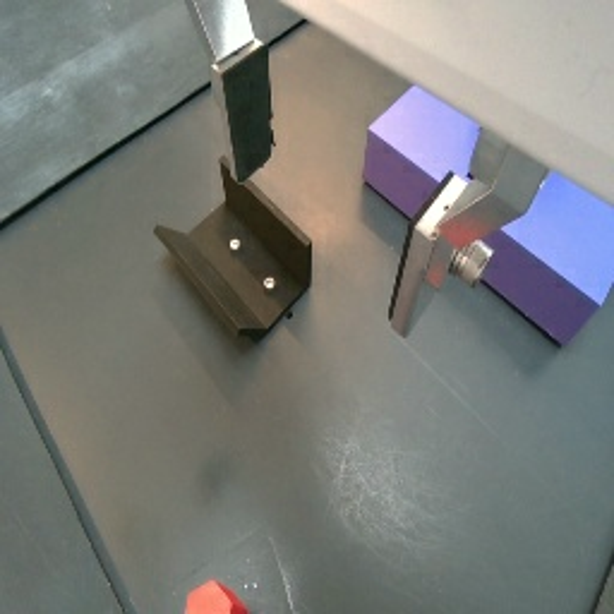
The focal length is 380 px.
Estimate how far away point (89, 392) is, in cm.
31.4
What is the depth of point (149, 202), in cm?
40.6
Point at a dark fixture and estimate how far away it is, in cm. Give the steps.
Location: (236, 262)
Endpoints: (204, 220), (290, 306)
Size in the image = √((290 - 204)² + (306 - 220)²) = 122 px
Physical size ≈ 11.9 cm
Depth = focal length × physical size / size in the image = 380 × 11.9 / 122 = 37.1 cm
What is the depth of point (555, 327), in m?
0.321
